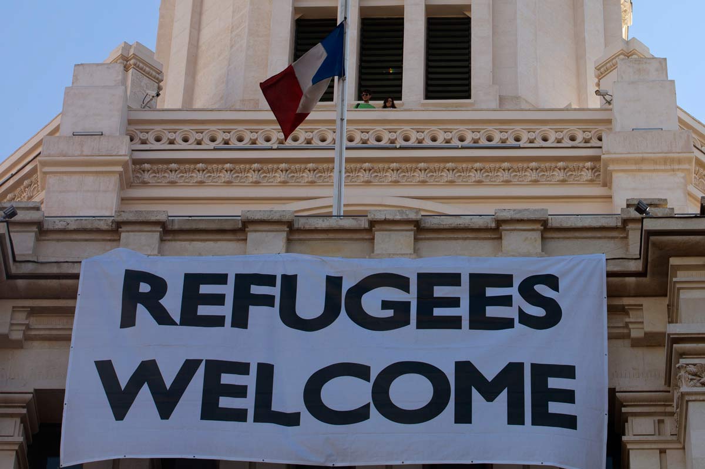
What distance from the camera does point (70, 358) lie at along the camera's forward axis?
2792 centimetres

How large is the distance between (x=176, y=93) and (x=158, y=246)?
1616 centimetres

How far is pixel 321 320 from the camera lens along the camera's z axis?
28281mm

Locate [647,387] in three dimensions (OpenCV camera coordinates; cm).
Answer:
(382, 198, 2761)

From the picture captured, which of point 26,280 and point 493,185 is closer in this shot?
point 26,280

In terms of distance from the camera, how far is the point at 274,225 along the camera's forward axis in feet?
95.6

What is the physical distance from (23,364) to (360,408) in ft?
15.2

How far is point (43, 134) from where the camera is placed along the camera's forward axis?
4194 centimetres

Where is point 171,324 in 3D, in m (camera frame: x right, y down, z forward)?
(-2.41, 1.20, 28.36)

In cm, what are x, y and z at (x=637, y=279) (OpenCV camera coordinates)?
(377, 60, 2819)

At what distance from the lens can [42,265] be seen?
2870cm

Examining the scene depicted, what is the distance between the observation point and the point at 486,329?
28.1 metres

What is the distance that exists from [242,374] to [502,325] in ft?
11.4

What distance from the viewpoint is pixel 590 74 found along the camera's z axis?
44.2 m

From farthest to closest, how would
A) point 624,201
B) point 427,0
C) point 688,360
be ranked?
point 427,0
point 624,201
point 688,360

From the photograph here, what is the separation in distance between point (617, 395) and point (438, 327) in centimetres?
252

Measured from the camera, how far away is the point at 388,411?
27.5 metres

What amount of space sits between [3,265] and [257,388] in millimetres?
3806

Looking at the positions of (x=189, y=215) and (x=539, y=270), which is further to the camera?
(x=189, y=215)

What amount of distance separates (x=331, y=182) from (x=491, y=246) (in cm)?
1021

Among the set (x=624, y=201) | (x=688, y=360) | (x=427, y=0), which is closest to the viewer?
(x=688, y=360)

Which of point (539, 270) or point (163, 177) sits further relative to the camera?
point (163, 177)

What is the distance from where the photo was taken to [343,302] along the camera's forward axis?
28391 millimetres
